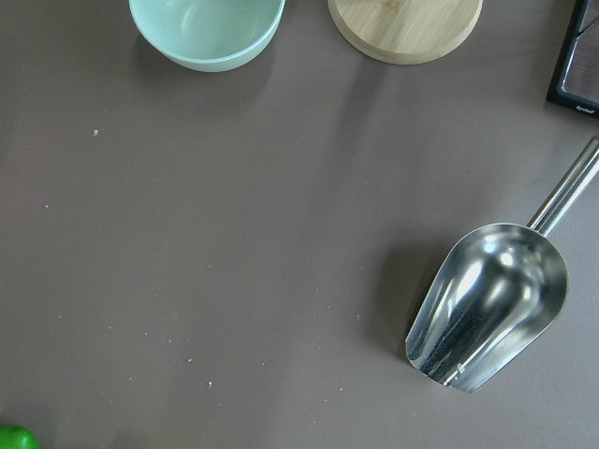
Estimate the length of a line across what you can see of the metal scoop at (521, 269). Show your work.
Real span ≈ 8.9 cm
Edges: (484, 226), (558, 311)
Span in the image = √((558 − 484)² + (311 − 226)²) = 113 px
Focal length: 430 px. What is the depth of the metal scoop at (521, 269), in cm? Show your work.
Distance = focal length × real span ÷ span in the image = 430 × 8.9 ÷ 113 = 33.9 cm
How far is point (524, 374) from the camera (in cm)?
37.4
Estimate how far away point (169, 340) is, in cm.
38.1
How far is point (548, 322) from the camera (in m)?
0.347
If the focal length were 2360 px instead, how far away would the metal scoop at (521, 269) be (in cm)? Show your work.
Distance = focal length × real span ÷ span in the image = 2360 × 8.9 ÷ 113 = 185.9 cm
